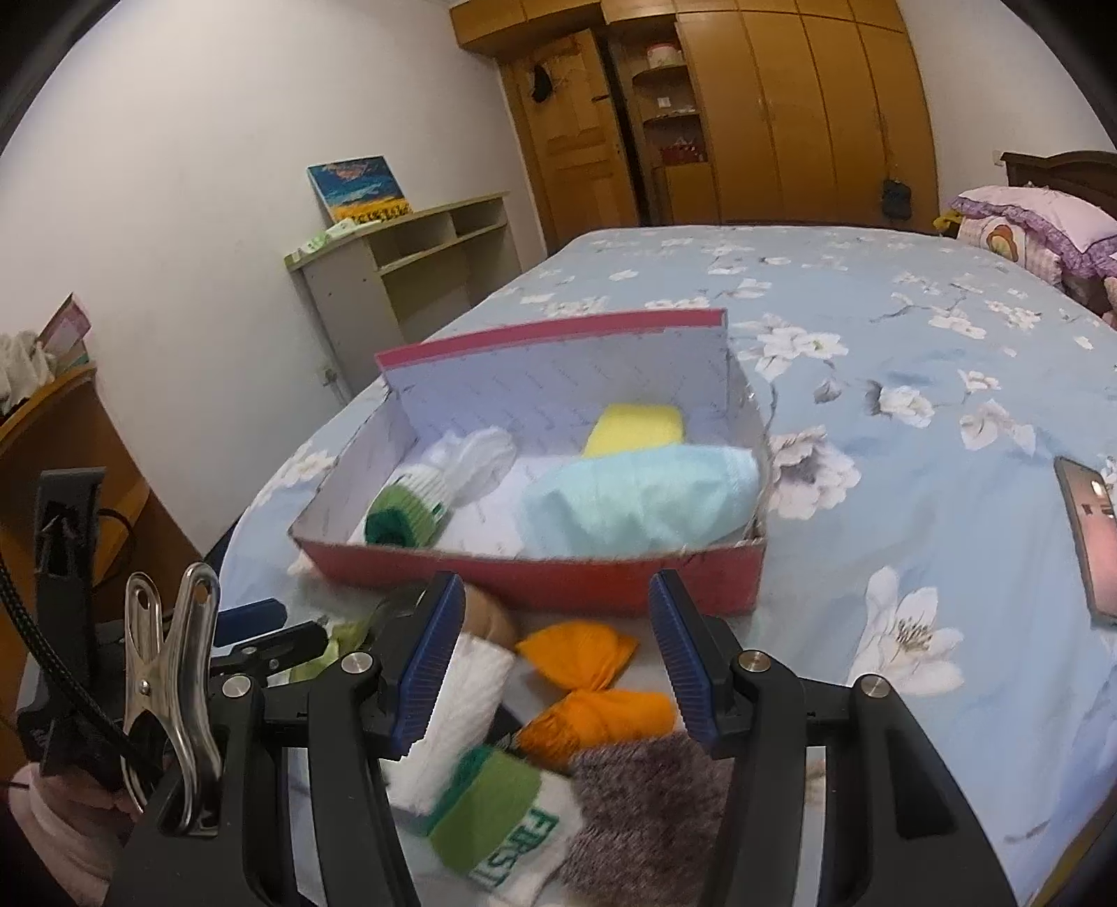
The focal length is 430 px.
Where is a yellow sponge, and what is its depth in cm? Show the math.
Position in the image: (626, 426)
Edges: (591, 432), (681, 417)
Size in the image = √((681 - 591)² + (432 - 417)²) = 91 px
Real size ≈ 6.2 cm
Depth = focal length × real size / size in the image = 430 × 6.2 / 91 = 29.3 cm
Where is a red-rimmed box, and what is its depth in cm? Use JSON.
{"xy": [541, 379], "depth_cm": 31.8}
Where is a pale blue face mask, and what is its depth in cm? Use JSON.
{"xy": [681, 495], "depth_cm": 21.5}
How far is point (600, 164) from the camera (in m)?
2.589
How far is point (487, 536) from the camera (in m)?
0.265
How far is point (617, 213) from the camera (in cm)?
281.2
